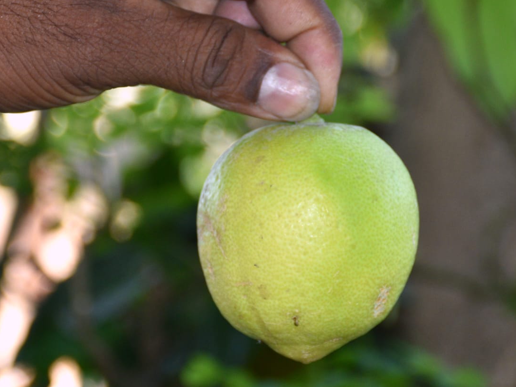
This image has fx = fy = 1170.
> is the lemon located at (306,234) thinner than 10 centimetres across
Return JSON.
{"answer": true}
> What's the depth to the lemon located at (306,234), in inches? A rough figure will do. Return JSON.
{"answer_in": 13}
